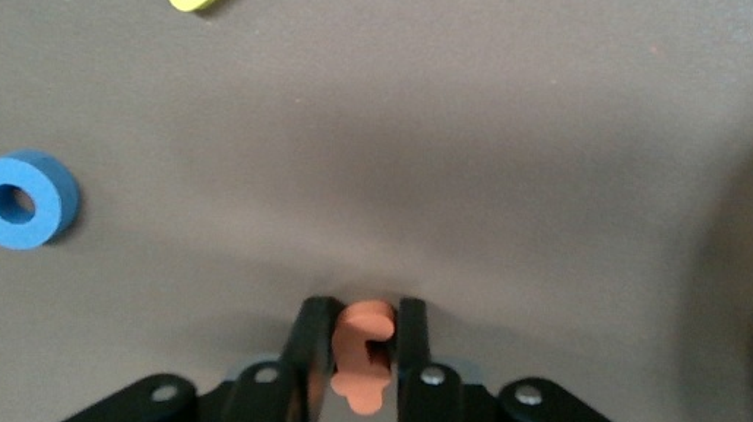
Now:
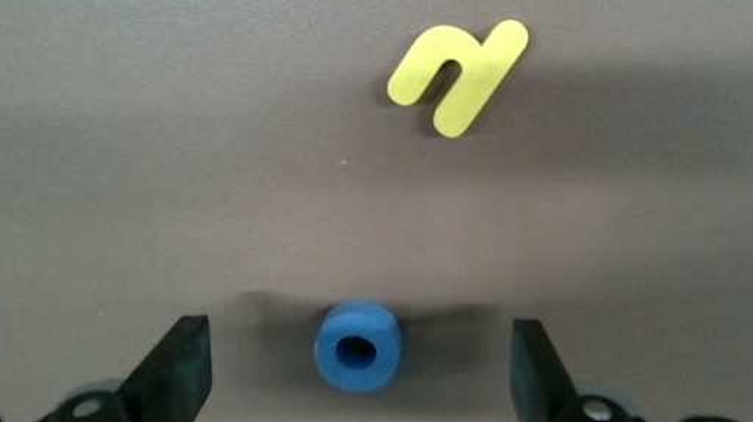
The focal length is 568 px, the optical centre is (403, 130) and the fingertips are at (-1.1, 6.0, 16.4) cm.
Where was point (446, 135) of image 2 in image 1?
[176, 6]
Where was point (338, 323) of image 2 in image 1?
[1, 167]
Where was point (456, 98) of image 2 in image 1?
out of view
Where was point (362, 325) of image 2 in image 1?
[28, 177]
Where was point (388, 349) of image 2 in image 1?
[50, 210]
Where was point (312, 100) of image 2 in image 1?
out of view
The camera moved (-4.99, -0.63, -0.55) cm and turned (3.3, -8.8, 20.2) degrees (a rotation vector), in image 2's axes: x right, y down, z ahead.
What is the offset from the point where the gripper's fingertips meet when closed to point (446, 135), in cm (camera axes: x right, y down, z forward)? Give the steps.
Same point in image 1: (176, 6)
Lens distortion: small
Corrected for the turn = (176, 6) rotated by (-3.3, 8.8, -20.2) degrees = (250, 111)
Shift in x = 250 - 446 = -196 px
Pixels from centre = 250 - 403 = -153 px
Depth = (focal length × move right - pixels from centre × move ahead) / shift = (568 × (-4.99) - (-153) × (-0.55)) / (-196) = (-2834.32 - 84.15) / (-196) = -2918.47 / (-196) = 14.9 cm
Right of the camera = (x - centre x) × depth / focal length = (446 - 403) × 14.9 / 568 = 1.1 cm
Down from the camera = (y - centre y) × depth / focal length = (135 - 130) × 14.9 / 568 = 0.1 cm
From the fingertips = (right, down, depth) - fingertips = (1.1, 0.1, 14.9) - (-1.1, 6.0, 16.4) = (2.2, -5.9, -1.5) cm
Between the fingers? no
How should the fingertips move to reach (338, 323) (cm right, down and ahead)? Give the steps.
Same point in image 1: (1, 167)
Lens distortion: small
Corrected for the turn = (1, 167) rotated by (-3.3, 8.8, -20.2) degrees = (154, 307)
Shift in x = 154 - 338 = -184 px
Pixels from centre = 154 - 403 = -249 px
Depth = (focal length × move right - pixels from centre × move ahead) / shift = (568 × (-4.99) - (-249) × (-0.55)) / (-184) = (-2834.32 - 136.95) / (-184) = -2971.27 / (-184) = 16.1 cm
Right of the camera = (x - centre x) × depth / focal length = (338 - 403) × 16.1 / 568 = -1.8 cm
Down from the camera = (y - centre y) × depth / focal length = (323 - 130) × 16.1 / 568 = 5.5 cm
From the fingertips = (right, down, depth) - fingertips = (-1.8, 5.5, 16.1) - (-1.1, 6.0, 16.4) = (-0.7, -0.5, -0.3) cm
Between the fingers? yes
